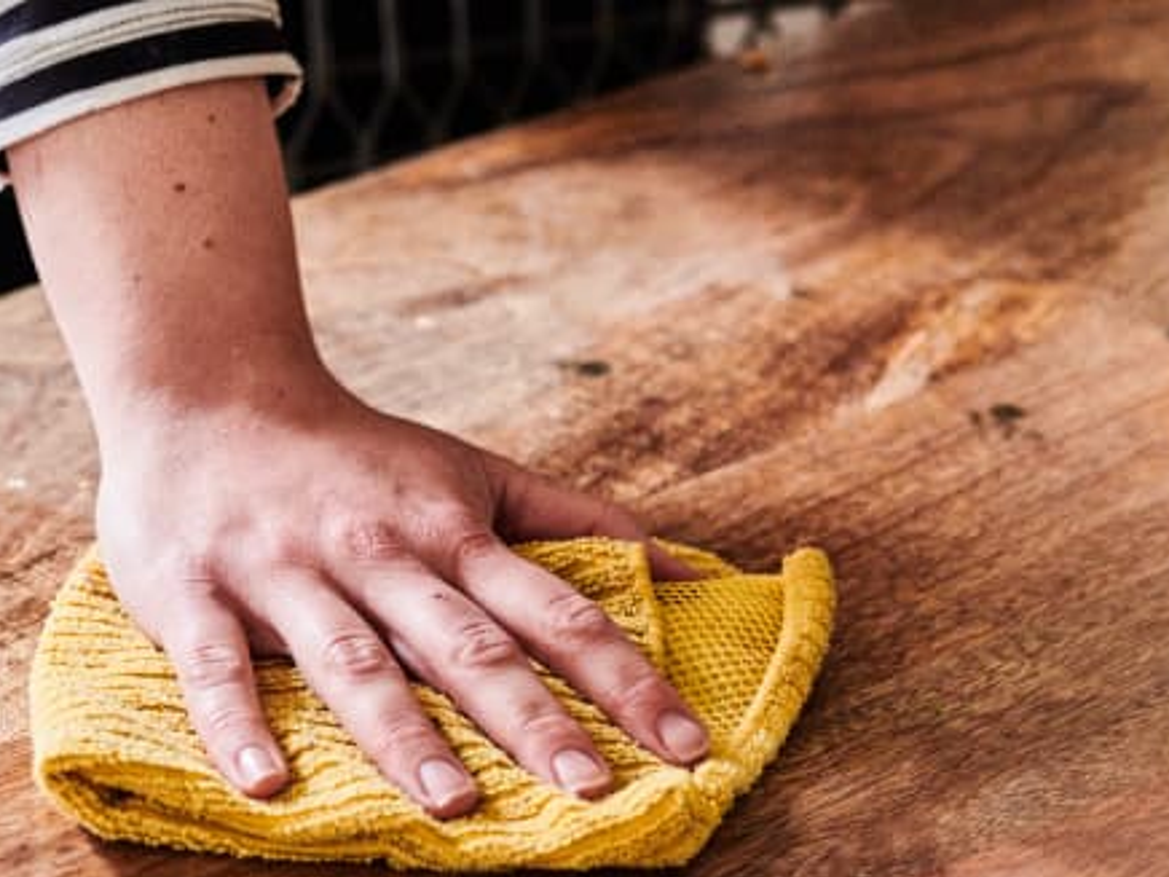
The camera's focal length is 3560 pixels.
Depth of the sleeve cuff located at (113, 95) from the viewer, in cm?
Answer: 100.9
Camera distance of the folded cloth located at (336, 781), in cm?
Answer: 89.3
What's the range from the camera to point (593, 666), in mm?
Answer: 930
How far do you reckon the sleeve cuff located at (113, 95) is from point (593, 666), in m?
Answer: 0.224
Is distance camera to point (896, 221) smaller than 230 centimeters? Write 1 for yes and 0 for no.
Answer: 1
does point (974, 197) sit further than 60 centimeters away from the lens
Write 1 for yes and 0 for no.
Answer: 1
